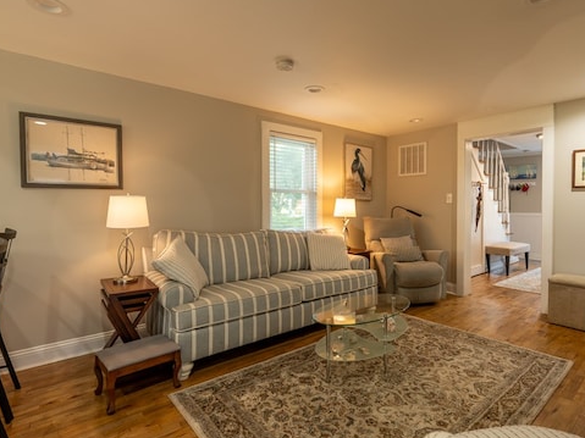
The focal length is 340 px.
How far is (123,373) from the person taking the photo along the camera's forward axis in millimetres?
2058

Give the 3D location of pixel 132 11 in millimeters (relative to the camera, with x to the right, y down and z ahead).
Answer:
(-932, -1210, 2098)

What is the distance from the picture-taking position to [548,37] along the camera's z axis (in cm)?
233

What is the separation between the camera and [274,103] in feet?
12.4

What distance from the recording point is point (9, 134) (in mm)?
2622

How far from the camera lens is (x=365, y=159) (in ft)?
17.0

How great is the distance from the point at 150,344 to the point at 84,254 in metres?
1.12

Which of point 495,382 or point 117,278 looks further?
point 117,278

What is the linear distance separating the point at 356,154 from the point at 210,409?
3.91m

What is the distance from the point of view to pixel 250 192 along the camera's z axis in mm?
3902

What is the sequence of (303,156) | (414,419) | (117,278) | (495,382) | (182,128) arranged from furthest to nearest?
(303,156)
(182,128)
(117,278)
(495,382)
(414,419)

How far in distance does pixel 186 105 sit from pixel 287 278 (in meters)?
1.96

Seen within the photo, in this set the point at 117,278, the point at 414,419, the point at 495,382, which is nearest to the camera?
the point at 414,419

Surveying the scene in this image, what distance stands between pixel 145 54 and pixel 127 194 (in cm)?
116

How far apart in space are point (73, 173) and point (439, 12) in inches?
113

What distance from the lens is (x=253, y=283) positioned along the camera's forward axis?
10.1 ft

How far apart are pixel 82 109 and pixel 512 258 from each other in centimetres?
771

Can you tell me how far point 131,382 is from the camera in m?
2.37

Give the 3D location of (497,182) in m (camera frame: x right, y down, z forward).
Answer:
(3.96, -0.70, 6.56)

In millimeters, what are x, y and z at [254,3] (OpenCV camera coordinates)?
(-210, -1217, 2008)

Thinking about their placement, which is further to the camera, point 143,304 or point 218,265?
point 218,265

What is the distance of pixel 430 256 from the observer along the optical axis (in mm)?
4452

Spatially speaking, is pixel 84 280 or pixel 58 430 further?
pixel 84 280
